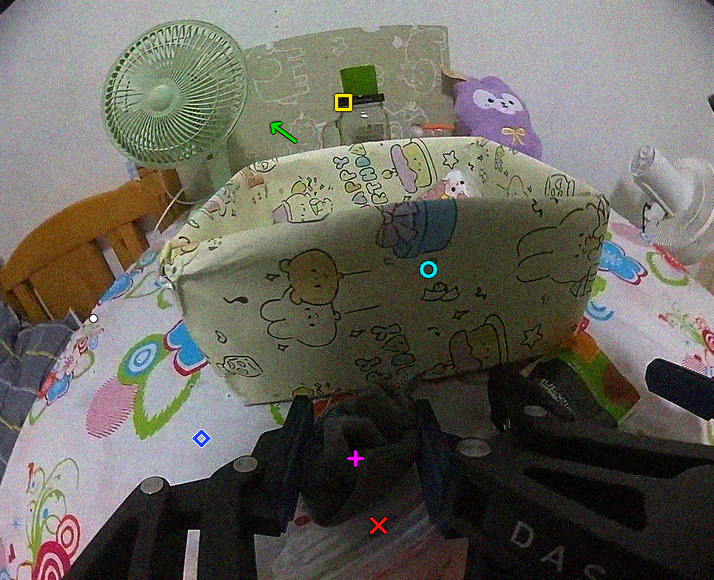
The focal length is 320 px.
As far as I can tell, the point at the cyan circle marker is 11.5 cm from the camera.
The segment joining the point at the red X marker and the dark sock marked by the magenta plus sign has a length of 5.3 cm.
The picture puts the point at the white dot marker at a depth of 28.1 cm.
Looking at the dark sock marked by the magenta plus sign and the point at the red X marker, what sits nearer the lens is the dark sock marked by the magenta plus sign.
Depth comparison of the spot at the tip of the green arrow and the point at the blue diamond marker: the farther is the spot at the tip of the green arrow.
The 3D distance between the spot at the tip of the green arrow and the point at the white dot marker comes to 44.4 cm.
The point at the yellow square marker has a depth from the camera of 39.4 cm.
